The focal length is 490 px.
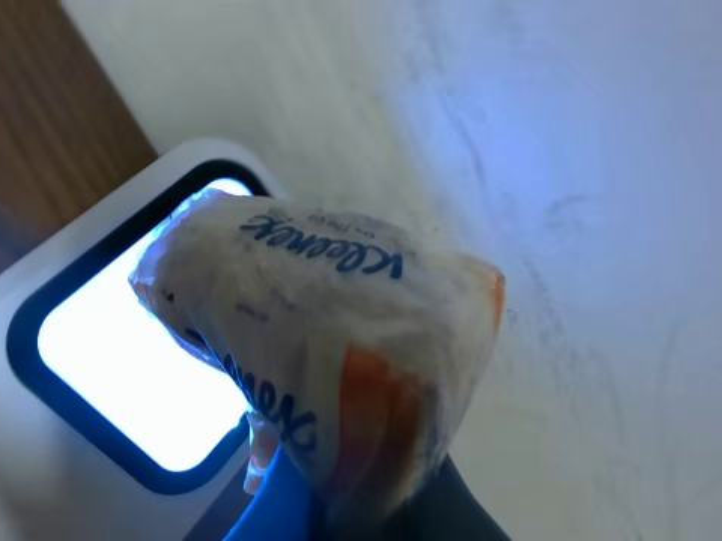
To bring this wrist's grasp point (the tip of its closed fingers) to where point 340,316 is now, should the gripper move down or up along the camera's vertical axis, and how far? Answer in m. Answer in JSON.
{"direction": "up", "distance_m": 0.027}

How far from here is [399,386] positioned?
0.216 feet

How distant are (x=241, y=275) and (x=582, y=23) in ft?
0.435

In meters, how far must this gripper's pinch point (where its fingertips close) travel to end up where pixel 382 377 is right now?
0.035

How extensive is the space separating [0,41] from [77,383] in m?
0.151

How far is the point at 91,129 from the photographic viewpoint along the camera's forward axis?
0.205m

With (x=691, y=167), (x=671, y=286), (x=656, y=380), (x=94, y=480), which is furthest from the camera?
(x=656, y=380)

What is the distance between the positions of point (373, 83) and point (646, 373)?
0.517ft

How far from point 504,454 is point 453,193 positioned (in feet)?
0.474

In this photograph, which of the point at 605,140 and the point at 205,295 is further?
the point at 605,140

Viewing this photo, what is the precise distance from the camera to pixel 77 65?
20.6 centimetres

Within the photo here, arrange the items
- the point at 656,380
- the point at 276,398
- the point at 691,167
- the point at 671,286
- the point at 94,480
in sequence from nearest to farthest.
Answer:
the point at 276,398 < the point at 94,480 < the point at 691,167 < the point at 671,286 < the point at 656,380

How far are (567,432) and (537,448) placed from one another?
0.020 meters

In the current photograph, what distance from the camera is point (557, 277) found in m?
0.195

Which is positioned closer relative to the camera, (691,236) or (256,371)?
(256,371)

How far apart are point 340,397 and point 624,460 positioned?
0.686ft

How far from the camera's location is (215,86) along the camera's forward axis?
20.5 cm

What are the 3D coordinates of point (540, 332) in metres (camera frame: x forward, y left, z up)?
(0.211, -0.077, -0.027)

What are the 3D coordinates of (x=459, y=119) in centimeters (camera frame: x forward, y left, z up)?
(17.8, -3.6, 5.5)

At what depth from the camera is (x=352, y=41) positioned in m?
0.177

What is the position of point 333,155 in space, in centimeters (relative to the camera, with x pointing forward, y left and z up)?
(20.3, 1.2, 4.8)

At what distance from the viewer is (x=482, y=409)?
0.244 metres

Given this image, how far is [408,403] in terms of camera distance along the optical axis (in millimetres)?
65

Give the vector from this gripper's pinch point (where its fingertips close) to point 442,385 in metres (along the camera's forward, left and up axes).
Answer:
(-0.027, -0.014, 0.019)

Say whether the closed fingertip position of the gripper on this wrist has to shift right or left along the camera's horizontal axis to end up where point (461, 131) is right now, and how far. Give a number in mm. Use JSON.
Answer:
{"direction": "right", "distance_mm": 40}

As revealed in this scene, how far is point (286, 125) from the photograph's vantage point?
0.667ft

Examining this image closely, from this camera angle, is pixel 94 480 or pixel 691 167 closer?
pixel 94 480
